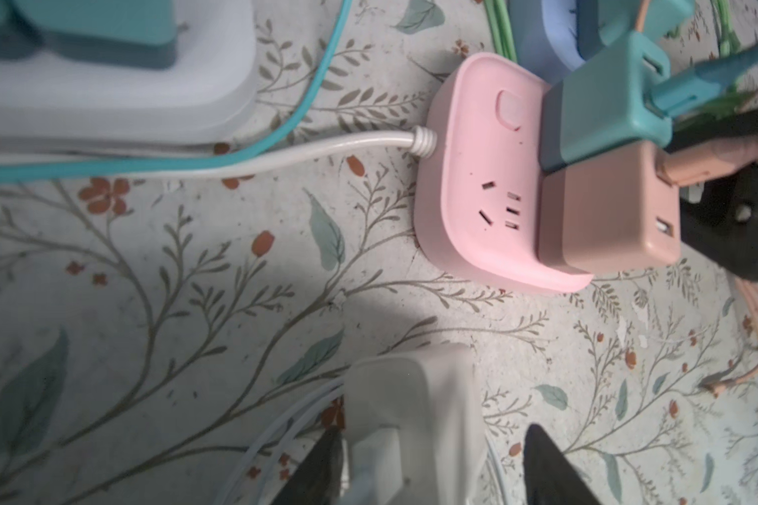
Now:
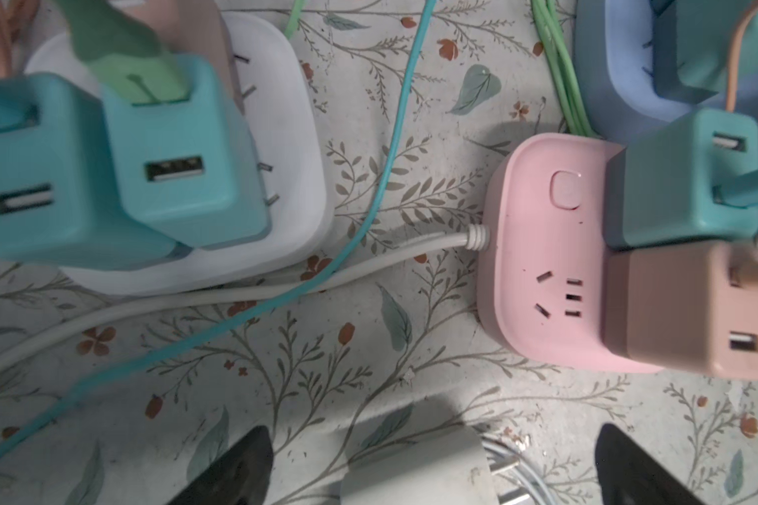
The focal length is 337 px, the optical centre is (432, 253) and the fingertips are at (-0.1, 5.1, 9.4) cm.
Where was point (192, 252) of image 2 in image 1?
[40, 52]
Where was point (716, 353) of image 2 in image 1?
[648, 233]
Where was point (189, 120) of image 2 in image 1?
out of view
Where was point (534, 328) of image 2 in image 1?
[477, 232]
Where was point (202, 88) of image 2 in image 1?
out of view
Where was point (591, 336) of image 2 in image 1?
[527, 250]
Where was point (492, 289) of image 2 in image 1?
[439, 189]
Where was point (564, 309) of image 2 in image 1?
[504, 220]
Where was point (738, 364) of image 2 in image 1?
[662, 243]
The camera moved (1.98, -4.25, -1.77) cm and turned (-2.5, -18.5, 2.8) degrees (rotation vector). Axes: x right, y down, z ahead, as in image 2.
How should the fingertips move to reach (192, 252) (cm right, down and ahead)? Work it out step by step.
Same point in image 1: (40, 52)
Lens distortion: small
With the camera's turn undone = (40, 52) rotated by (2.5, 18.5, -2.8) degrees = (219, 98)
Parallax in y = 98 - 252 = -154 px
Pixels from centre = 98 - 253 = -155 px
Depth = (focal length × move down - pixels from centre × move ahead) / parallax = (337 × (-4.25) - (-155) × (-1.77)) / (-154) = (-1432.25 - 274.35) / (-154) = -1706.6 / (-154) = 11.1 cm
Right of the camera = (x - centre x) × depth / focal length = (192 - 432) × 11.1 / 337 = -7.9 cm
Down from the camera = (y - centre y) × depth / focal length = (252 - 253) × 11.1 / 337 = 0.0 cm
From the fingertips = (right, down, depth) - fingertips = (-7.9, 0.0, 11.1) - (-0.1, 5.1, 9.4) = (-7.8, -5.1, 1.7) cm
Is that point where the fingertips would close? no
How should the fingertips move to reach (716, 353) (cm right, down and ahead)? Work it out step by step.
Same point in image 1: (648, 233)
Lens distortion: small
With the camera's turn undone = (648, 233) rotated by (2.5, 18.5, -2.8) degrees = (850, 191)
Parallax in y = 191 - 353 = -162 px
Pixels from centre = 191 - 253 = -62 px
Depth = (focal length × move down - pixels from centre × move ahead) / parallax = (337 × (-4.25) - (-62) × (-1.77)) / (-162) = (-1432.25 - 109.74) / (-162) = -1541.99 / (-162) = 9.5 cm
Right of the camera = (x - centre x) × depth / focal length = (716 - 432) × 9.5 / 337 = 8.0 cm
Down from the camera = (y - centre y) × depth / focal length = (353 - 253) × 9.5 / 337 = 2.8 cm
From the fingertips = (right, down, depth) - fingertips = (8.0, 2.8, 9.5) - (-0.1, 5.1, 9.4) = (8.1, -2.3, 0.1) cm
Is that point where the fingertips would close? no
